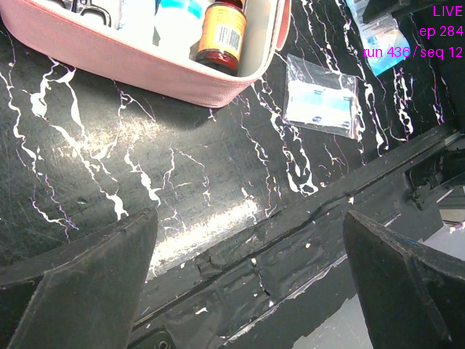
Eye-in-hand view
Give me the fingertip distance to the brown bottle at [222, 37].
22.1 centimeters.
